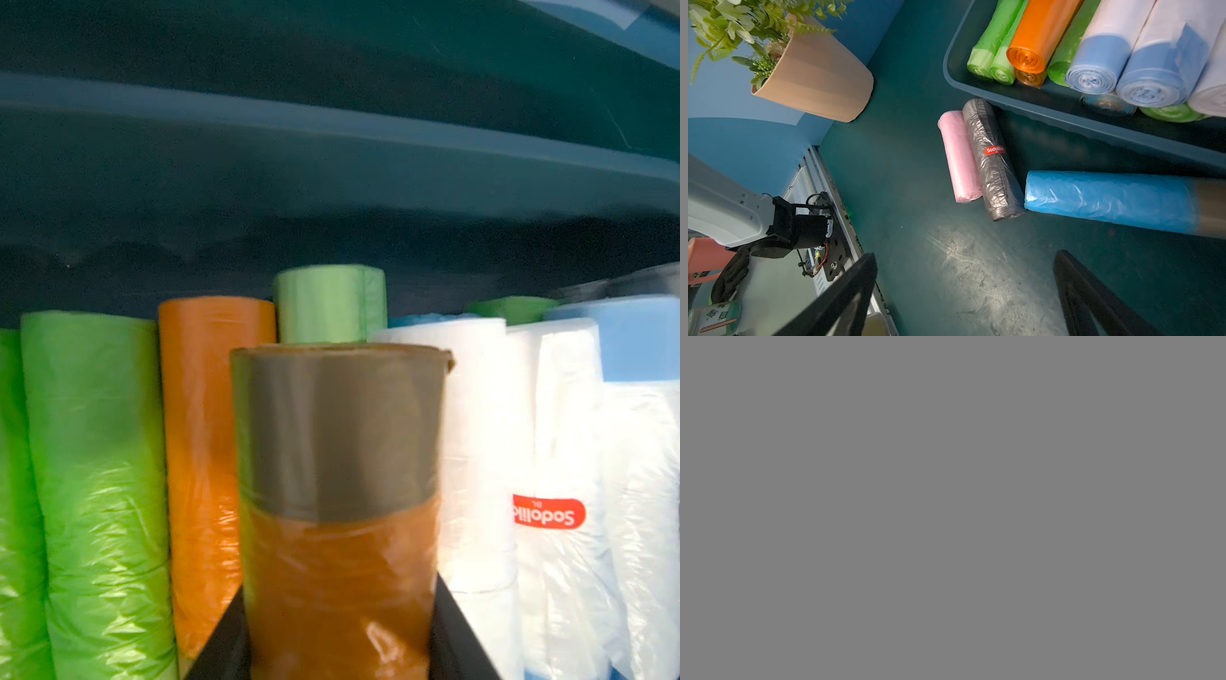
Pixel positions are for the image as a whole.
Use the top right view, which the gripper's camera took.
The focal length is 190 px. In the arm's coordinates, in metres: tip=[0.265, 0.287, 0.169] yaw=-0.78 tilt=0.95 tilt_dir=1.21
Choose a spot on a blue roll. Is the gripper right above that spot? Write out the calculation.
Blue roll: at (1110, 200)
Where the gripper would land: (1026, 254)
Offset right in the image ≈ 0.084 m
Offset up in the image ≈ 0.044 m
Image right, in the arm's axes = (cos(yaw), sin(yaw)) = (cos(-0.78), sin(-0.78)) = (0.711, -0.703)
Image up, in the arm's axes = (-sin(yaw), cos(yaw)) = (0.703, 0.711)
Move = offset right × image right + offset up × image up = 0.084 × (0.711, -0.703) + 0.044 × (0.703, 0.711) = (0.091, -0.028) m
New position = tip + move = (0.265, 0.287) + (0.091, -0.028) = (0.356, 0.259) m
Distance to move = √(0.091² + (-0.028)²) = 0.095 m
Lined up (within 0.02 m)? 0.095 ≥ 0.02, so no
